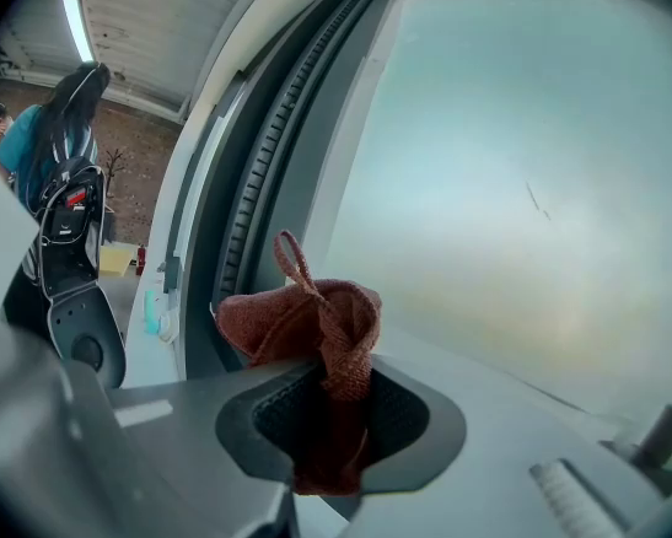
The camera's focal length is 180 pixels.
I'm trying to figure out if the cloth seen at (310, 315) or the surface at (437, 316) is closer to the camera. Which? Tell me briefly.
the cloth seen at (310, 315)
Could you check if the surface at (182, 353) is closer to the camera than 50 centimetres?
yes
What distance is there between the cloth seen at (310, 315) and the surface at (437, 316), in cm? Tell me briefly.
9.5 centimetres
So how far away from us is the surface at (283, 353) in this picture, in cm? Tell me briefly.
Its depth is about 10.1 centimetres.
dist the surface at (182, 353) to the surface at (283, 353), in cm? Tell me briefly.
Best guess: 23.3 centimetres.
